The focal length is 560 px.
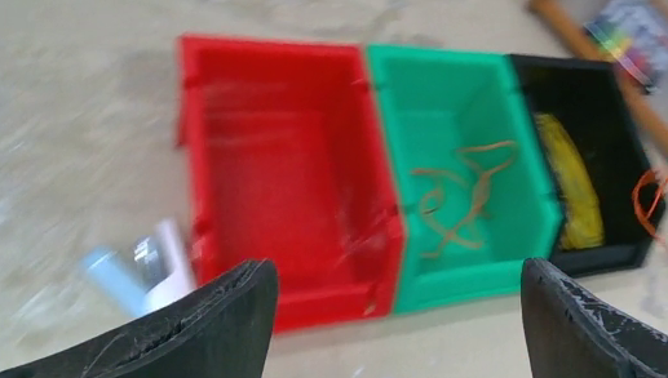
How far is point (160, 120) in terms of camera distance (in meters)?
0.410

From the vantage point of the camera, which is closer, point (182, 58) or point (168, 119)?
point (182, 58)

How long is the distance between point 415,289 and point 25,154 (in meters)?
0.258

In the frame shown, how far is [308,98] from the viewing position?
0.417m

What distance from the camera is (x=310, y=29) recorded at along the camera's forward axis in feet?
1.572

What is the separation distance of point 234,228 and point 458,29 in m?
0.299

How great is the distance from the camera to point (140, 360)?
0.085 m

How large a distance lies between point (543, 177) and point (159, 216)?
10.47 inches

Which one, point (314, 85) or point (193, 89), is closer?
point (193, 89)

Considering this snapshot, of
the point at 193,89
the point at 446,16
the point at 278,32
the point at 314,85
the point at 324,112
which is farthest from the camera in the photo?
the point at 446,16

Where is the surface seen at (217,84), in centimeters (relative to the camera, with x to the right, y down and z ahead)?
(-7.4, -6.9, 38.1)

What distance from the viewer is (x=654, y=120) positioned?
535 millimetres

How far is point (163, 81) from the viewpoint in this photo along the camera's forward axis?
0.422m

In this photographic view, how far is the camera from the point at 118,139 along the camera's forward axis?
0.396 metres

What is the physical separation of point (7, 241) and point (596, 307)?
348mm

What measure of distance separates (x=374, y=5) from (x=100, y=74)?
0.239 meters

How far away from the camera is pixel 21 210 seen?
14.31 inches

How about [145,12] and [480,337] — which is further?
[145,12]

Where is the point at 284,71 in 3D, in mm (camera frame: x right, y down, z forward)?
(-31, -79, 382)

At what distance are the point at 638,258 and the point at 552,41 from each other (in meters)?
0.254

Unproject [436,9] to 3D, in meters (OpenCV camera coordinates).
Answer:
(0.101, -0.177, 0.534)

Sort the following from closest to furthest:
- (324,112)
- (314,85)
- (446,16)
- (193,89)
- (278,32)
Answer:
(193,89)
(314,85)
(324,112)
(278,32)
(446,16)

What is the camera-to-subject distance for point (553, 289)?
111mm
